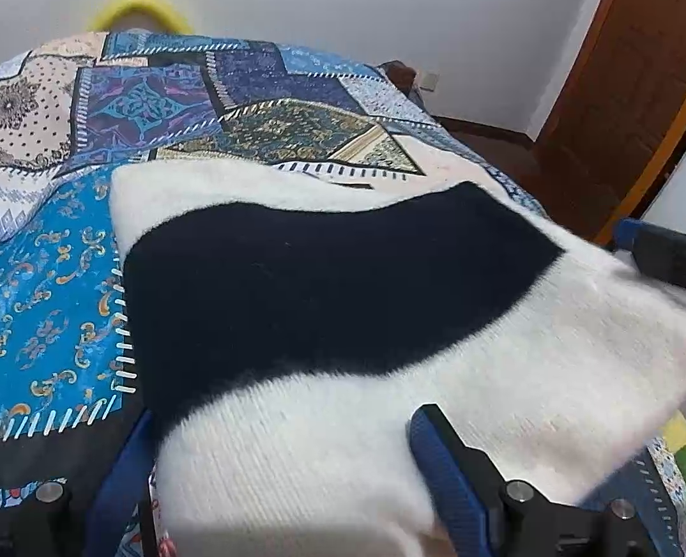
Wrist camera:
pixel (536, 20) behind pixel (381, 449) (depth): 143.1 cm
closest between pixel (80, 178) and pixel (398, 27): pixel (80, 178)
extra camera distance pixel (74, 366) compared to pixel (207, 428): 8.0 cm
